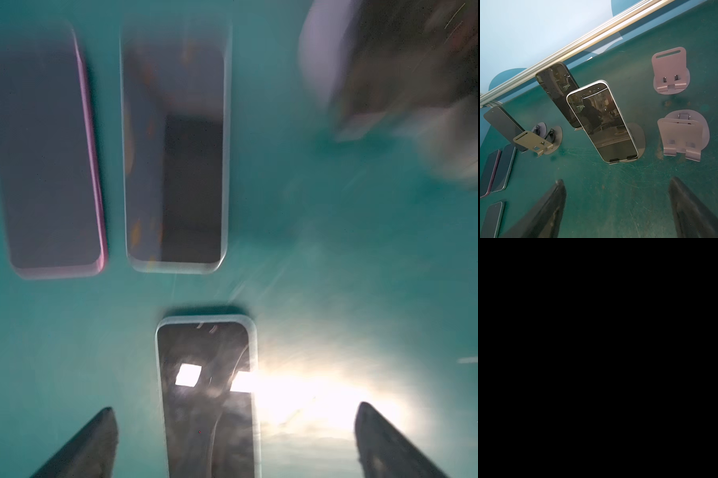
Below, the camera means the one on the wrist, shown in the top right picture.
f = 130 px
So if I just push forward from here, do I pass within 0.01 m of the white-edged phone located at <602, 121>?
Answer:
no
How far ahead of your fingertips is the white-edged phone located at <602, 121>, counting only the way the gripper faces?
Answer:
12.2 cm
